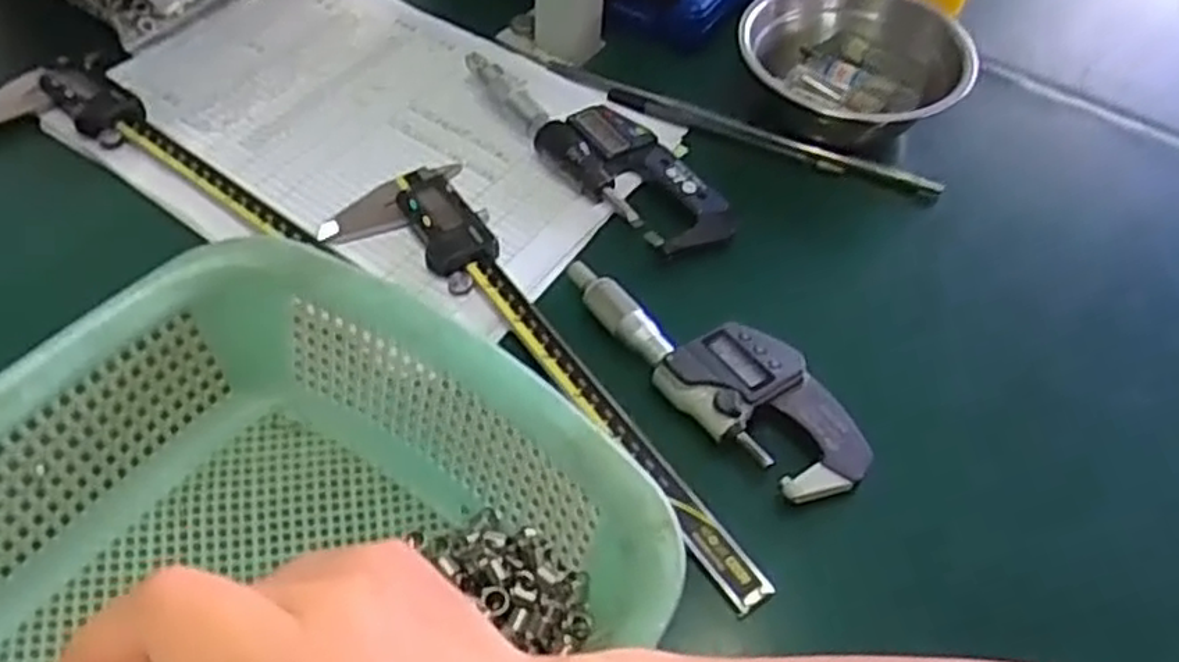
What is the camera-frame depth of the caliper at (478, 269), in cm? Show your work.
Opposite edges: (342, 208), (775, 591)
Actual span across the line of sight ≈ 26.5 cm
Span in the image = √((775 − 342)² + (591 − 208)²) = 578 px
Focal length ≈ 920 px
Distance from the camera = focal length × actual span ÷ span in the image = 920 × 26.5 ÷ 578 = 42.2 cm
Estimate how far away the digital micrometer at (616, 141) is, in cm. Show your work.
Opposite edges: (475, 53), (709, 246)
Actual span across the line of sight ≈ 16.9 cm
Span in the image = √((709 − 475)² + (246 − 53)²) = 303 px
Distance from the camera = focal length × actual span ÷ span in the image = 920 × 16.9 ÷ 303 = 51.3 cm
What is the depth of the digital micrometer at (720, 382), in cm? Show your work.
Opposite edges: (578, 261), (851, 490)
Actual span across the line of sight ≈ 16.5 cm
Span in the image = √((851 − 578)² + (490 − 261)²) = 356 px
Distance from the camera = focal length × actual span ÷ span in the image = 920 × 16.5 ÷ 356 = 42.6 cm
